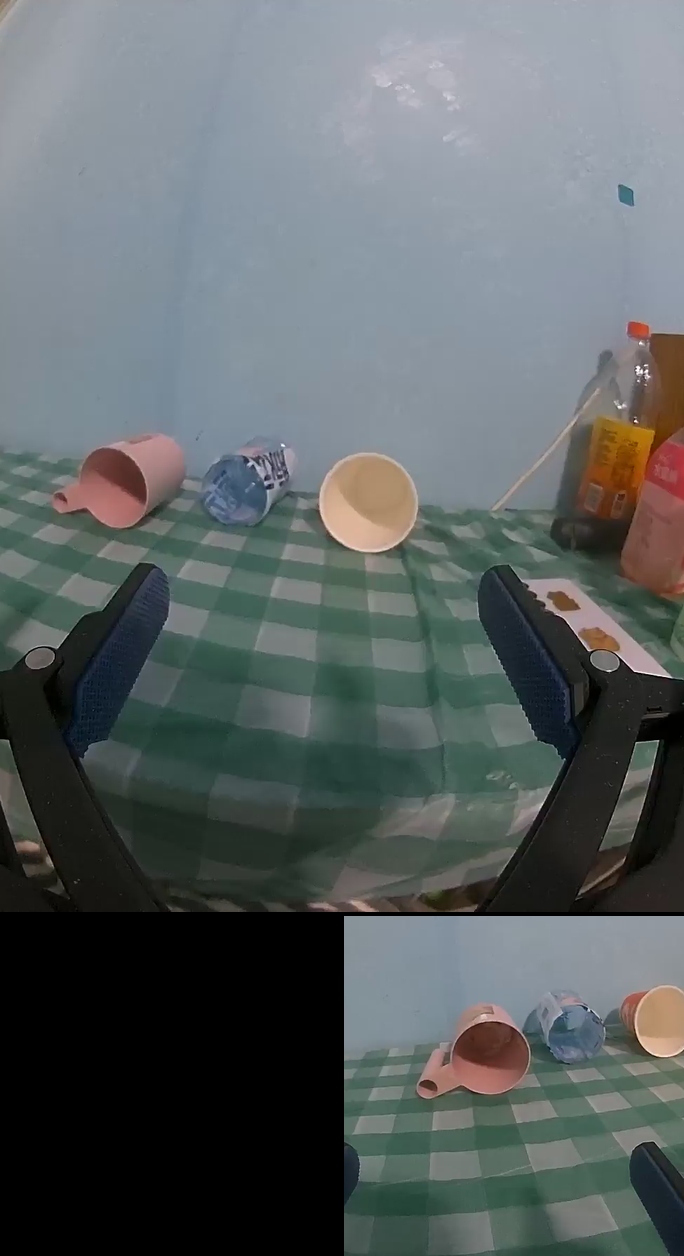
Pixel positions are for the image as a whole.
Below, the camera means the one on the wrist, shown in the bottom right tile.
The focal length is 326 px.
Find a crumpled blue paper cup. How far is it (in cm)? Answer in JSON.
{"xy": [569, 1031], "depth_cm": 35.6}
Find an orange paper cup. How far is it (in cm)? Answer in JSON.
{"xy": [661, 1020], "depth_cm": 37.9}
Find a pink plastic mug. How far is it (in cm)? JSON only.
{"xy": [487, 1052], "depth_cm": 37.7}
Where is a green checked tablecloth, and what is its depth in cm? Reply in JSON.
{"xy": [474, 1168], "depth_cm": 21.5}
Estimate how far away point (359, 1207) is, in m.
0.18
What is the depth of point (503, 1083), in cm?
32.3
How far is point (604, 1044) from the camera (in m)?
0.42
